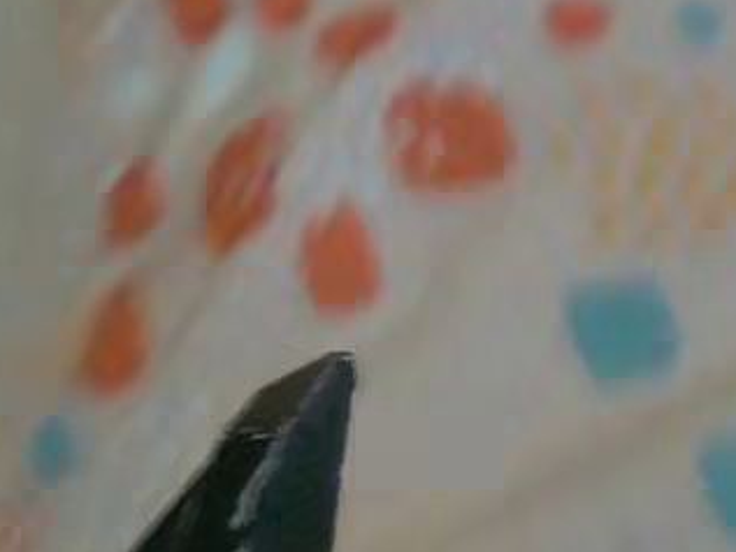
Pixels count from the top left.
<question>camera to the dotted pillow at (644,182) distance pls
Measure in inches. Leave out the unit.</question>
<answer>9.6</answer>
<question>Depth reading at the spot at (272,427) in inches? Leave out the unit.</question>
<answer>3.6</answer>
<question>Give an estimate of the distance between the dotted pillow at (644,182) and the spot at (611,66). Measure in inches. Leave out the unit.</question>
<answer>1.5</answer>
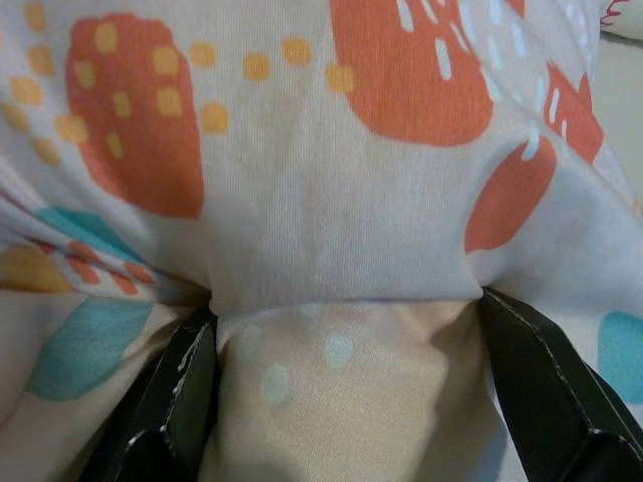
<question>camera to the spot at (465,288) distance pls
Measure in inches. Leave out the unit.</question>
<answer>3.9</answer>
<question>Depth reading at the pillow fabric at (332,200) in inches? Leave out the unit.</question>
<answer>2.8</answer>
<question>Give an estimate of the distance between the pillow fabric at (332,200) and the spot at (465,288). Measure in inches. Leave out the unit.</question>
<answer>1.8</answer>
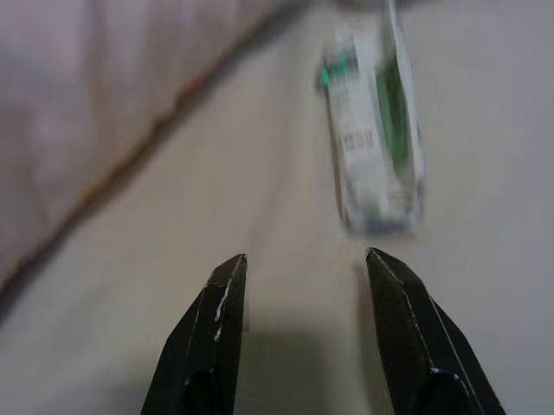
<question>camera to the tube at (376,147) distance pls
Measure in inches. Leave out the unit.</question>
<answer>6.3</answer>
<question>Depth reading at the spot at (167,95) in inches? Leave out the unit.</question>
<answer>6.6</answer>
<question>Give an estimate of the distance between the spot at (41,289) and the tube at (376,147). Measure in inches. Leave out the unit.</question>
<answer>6.2</answer>
